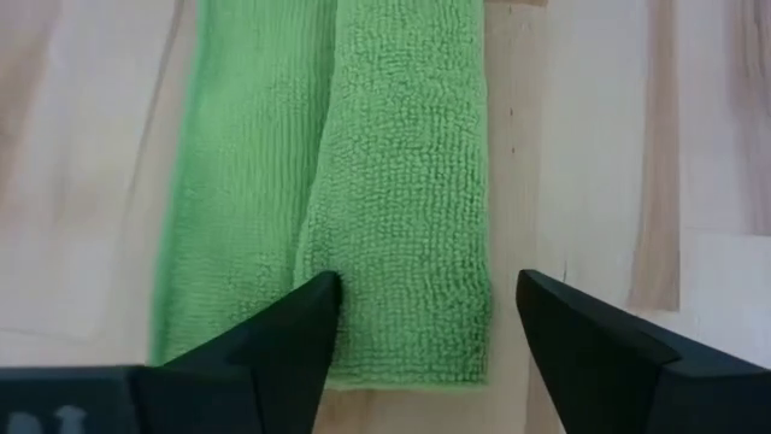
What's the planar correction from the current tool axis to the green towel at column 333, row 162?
Left 2.7 cm, up 3.2 cm.

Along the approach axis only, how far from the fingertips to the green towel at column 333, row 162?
About 1.9 cm.

